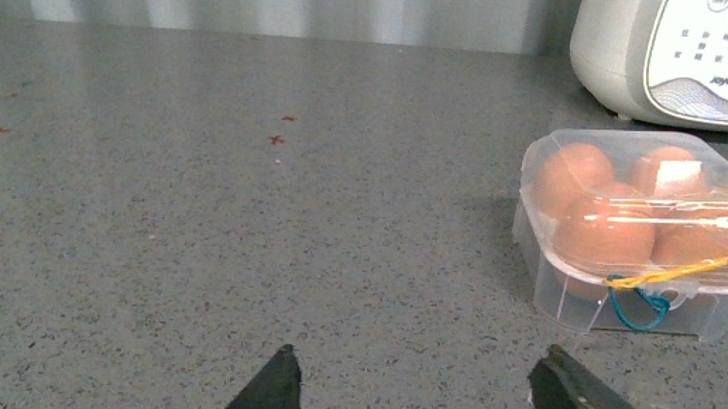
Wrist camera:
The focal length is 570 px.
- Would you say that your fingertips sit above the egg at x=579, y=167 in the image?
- No.
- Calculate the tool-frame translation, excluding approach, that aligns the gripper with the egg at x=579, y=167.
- It's 10.0 centimeters right and 3.7 centimeters down in the gripper's frame.
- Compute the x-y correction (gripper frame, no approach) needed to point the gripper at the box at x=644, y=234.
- Go 11.3 centimeters right and 4.7 centimeters down.
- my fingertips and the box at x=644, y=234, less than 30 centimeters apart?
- yes
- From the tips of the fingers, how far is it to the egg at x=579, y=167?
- Looks like 21.5 centimeters.
